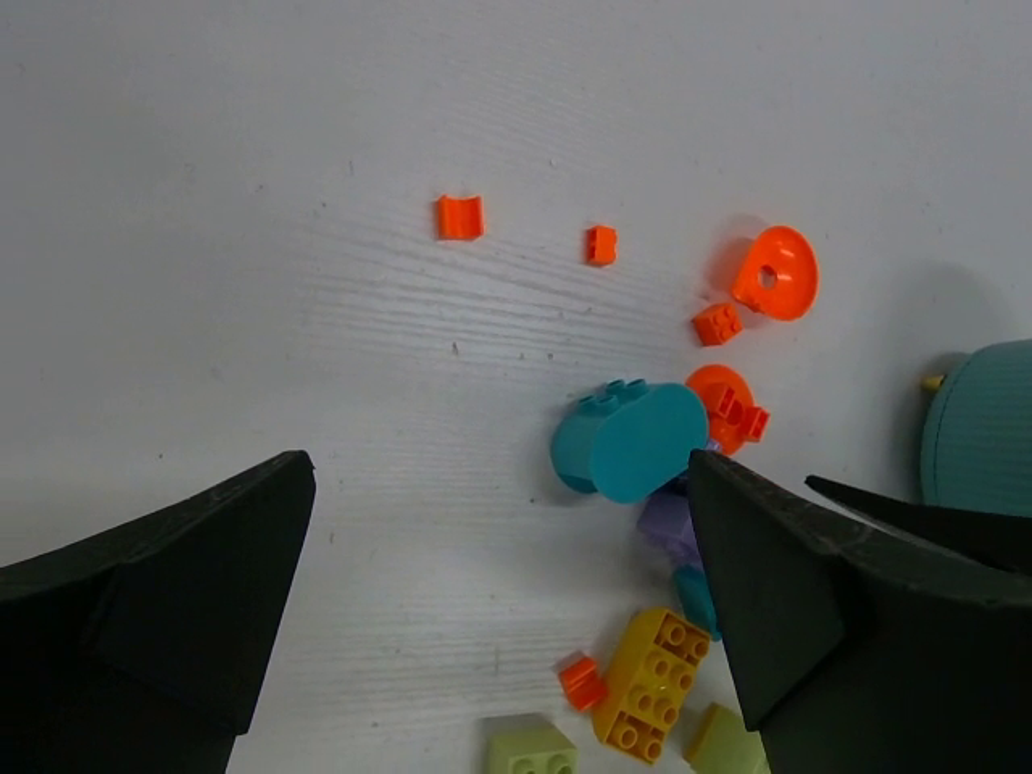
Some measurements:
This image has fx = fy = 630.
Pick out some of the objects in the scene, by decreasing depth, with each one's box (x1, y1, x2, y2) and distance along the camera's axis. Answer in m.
- teal rounded container: [921, 340, 1032, 516]; 0.333 m
- orange round plastic part: [732, 226, 819, 321]; 0.321 m
- orange round plastic part: [685, 364, 755, 456]; 0.306 m
- small orange plastic block: [742, 406, 771, 442]; 0.302 m
- small orange plastic block: [692, 303, 742, 347]; 0.301 m
- small orange plastic block: [587, 226, 618, 266]; 0.280 m
- purple plastic block: [637, 492, 703, 571]; 0.280 m
- small orange plastic block: [560, 656, 608, 713]; 0.275 m
- yellow toy brick: [592, 608, 710, 764]; 0.273 m
- teal plastic block: [551, 379, 708, 503]; 0.254 m
- small orange plastic block: [437, 195, 485, 240]; 0.254 m

